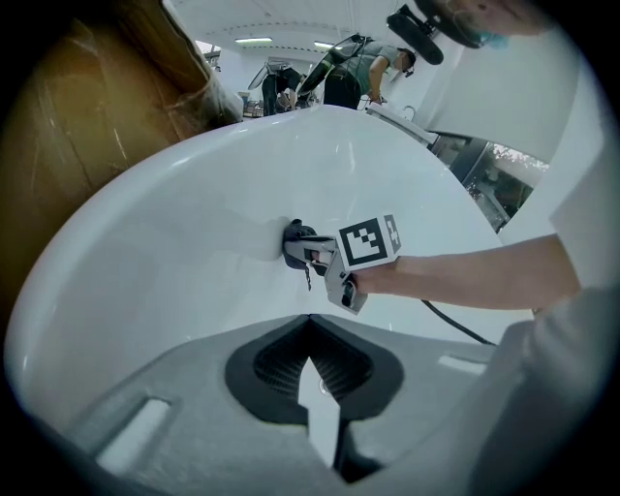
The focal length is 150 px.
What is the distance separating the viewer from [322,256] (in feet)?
0.759

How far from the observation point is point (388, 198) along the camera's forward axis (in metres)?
0.658

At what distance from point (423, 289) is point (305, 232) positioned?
0.763 feet

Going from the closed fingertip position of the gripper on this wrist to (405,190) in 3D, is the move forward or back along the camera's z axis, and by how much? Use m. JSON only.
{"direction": "forward", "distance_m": 0.517}

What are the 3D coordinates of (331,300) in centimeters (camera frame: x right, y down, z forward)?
(3.8, 9.8, 24.5)

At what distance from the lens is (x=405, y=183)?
62.4 cm

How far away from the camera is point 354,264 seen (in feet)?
0.616

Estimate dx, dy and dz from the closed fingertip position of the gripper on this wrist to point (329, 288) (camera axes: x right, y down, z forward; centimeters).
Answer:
(2.6, 2.1, 13.4)

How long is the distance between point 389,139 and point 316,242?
2.562ft

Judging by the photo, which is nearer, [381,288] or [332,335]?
[332,335]

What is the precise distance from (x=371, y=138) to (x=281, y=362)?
2.919ft

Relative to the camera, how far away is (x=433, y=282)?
149 mm

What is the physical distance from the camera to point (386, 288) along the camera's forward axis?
18.9cm

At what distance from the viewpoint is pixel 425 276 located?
15.5cm

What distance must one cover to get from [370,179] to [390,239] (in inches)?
24.71

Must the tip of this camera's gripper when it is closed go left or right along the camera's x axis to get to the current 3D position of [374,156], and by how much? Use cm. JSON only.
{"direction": "right", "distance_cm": 31.8}

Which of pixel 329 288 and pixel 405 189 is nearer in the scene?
pixel 329 288

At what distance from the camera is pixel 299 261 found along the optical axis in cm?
26.8

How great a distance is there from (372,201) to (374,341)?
2.361 feet

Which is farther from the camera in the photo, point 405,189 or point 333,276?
point 405,189

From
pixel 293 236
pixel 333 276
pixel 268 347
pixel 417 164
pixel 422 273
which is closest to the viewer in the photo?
pixel 268 347

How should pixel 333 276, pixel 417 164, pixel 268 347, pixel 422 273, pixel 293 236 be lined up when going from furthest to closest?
pixel 417 164 > pixel 293 236 > pixel 333 276 > pixel 422 273 > pixel 268 347

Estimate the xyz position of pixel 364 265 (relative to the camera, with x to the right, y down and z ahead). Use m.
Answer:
(0.070, 0.027, 0.181)

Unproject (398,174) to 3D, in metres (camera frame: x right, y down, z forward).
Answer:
(0.447, -0.357, 0.631)

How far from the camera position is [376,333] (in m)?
0.072

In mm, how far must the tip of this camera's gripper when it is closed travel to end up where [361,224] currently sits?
119
